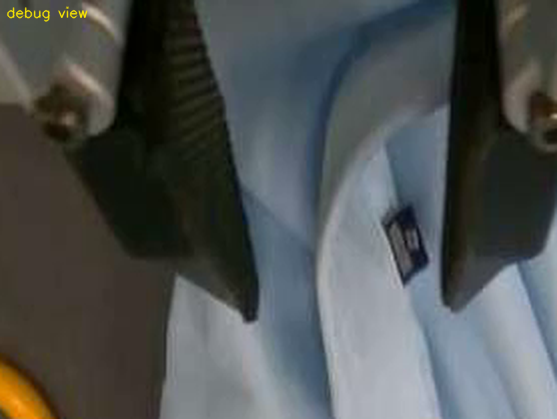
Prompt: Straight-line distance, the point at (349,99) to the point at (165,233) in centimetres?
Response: About 4.9 cm

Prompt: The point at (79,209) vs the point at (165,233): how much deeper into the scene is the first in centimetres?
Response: About 10.1 cm

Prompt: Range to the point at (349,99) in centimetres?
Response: About 14.4 cm

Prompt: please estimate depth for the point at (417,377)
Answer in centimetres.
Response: About 15.8 cm

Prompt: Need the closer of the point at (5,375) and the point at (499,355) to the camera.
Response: The point at (499,355)

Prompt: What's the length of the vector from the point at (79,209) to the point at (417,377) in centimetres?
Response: About 11.6 cm

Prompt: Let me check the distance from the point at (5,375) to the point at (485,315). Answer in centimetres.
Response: About 16.4 cm

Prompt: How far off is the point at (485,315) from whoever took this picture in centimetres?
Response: About 16.0 cm

